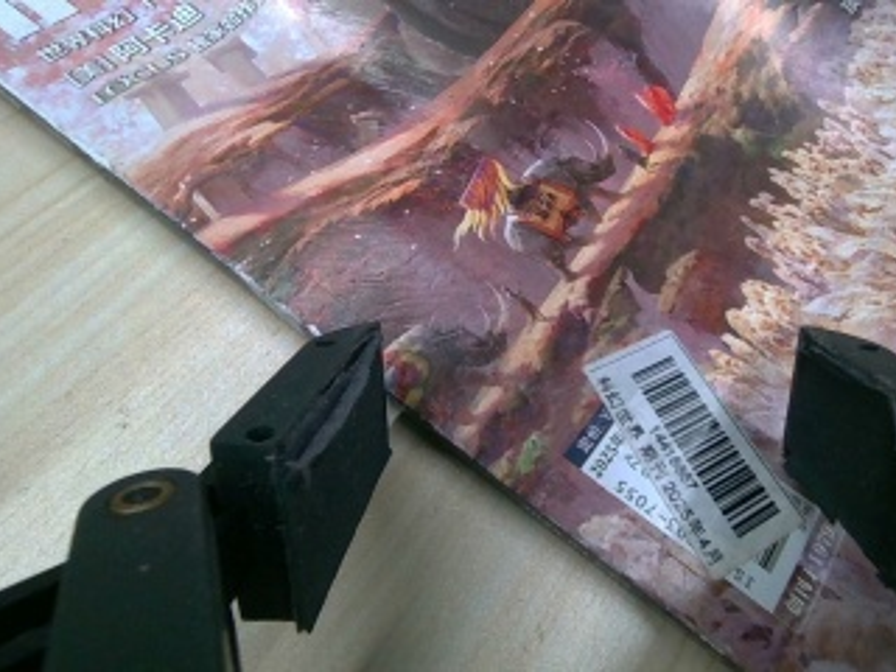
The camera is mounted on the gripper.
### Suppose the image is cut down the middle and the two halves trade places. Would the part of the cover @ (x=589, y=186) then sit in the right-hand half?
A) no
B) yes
A) no

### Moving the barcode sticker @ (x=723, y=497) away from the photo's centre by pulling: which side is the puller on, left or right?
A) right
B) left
A) right

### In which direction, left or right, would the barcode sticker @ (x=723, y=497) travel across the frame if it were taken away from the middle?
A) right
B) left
A) right

